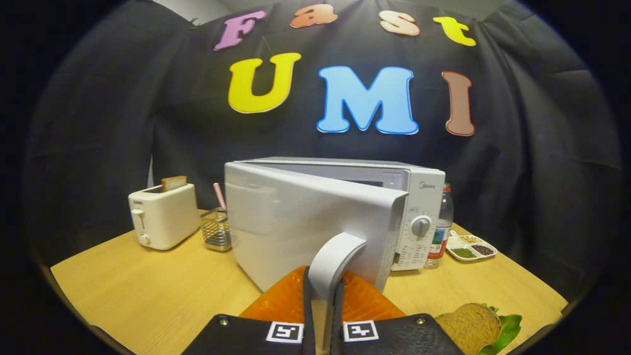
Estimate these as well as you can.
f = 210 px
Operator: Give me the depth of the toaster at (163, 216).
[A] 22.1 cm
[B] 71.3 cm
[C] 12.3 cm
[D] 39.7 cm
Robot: D
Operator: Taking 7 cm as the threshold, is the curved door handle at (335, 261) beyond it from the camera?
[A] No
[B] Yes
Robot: B
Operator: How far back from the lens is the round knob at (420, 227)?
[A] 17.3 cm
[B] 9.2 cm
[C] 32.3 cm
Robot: C
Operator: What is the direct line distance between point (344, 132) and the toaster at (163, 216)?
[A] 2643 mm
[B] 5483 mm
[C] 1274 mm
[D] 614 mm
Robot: D
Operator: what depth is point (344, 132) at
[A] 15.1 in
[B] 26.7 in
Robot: B
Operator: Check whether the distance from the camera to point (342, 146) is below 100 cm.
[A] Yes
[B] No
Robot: A
